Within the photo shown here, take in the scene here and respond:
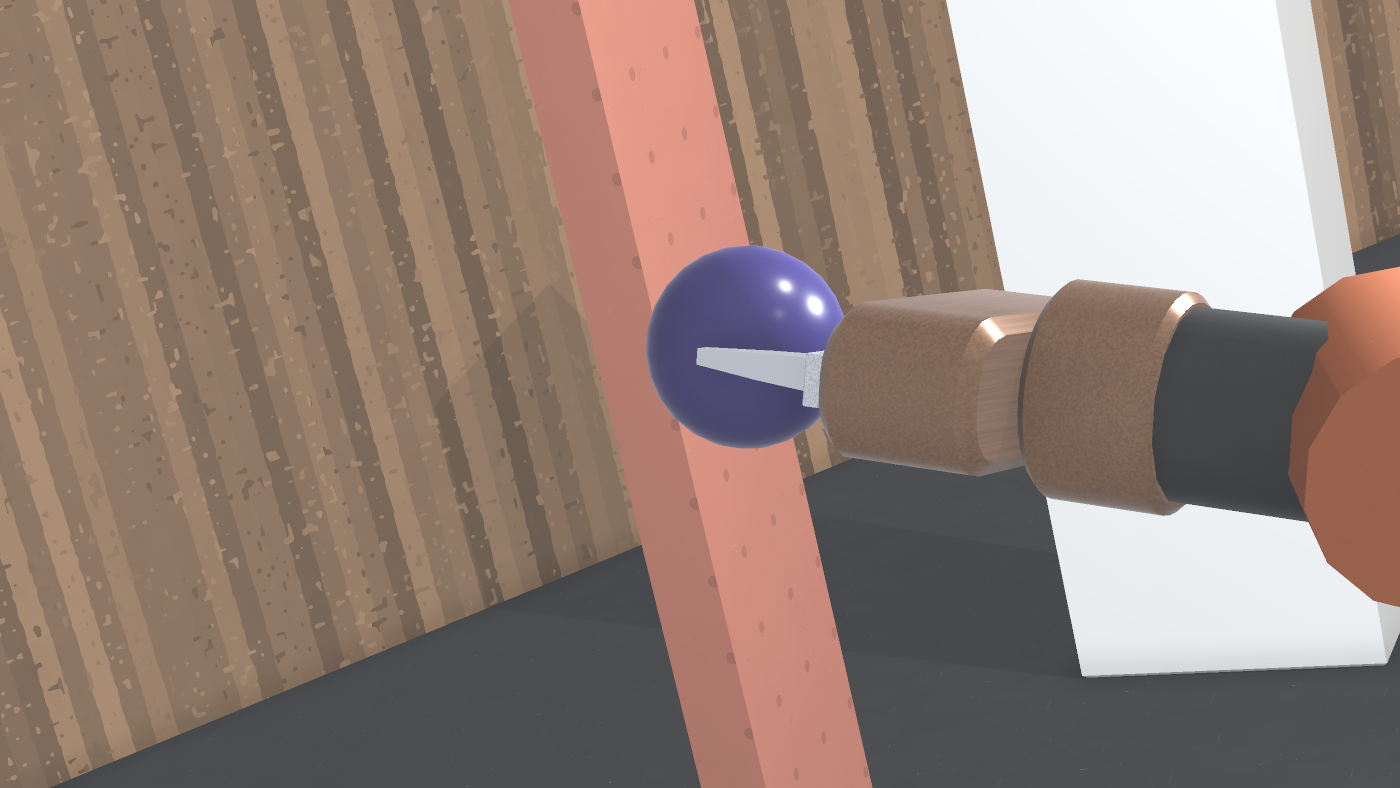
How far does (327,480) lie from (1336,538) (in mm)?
2666

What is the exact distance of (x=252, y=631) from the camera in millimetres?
3394

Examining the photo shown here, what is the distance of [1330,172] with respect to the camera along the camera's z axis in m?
2.769

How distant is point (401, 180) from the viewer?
11.168 ft

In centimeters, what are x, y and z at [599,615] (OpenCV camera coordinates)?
(-11.8, 25.9, 343.1)

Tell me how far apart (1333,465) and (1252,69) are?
1902 millimetres

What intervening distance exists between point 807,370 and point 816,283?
0.231 ft

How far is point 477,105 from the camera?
343.8 cm

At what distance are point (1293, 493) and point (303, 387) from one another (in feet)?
8.562

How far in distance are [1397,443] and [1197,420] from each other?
66 mm

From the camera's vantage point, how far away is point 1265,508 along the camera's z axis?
86.2cm

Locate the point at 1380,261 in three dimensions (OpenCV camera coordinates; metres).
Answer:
(0.946, -0.184, 4.070)

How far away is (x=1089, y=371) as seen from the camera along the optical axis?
2.847ft

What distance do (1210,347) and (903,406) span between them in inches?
3.61

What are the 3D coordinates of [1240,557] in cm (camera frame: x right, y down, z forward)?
(52.3, 15.8, 283.5)

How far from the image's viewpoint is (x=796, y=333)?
0.933m

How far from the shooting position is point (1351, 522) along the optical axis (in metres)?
0.817

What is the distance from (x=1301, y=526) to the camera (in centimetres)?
279.9
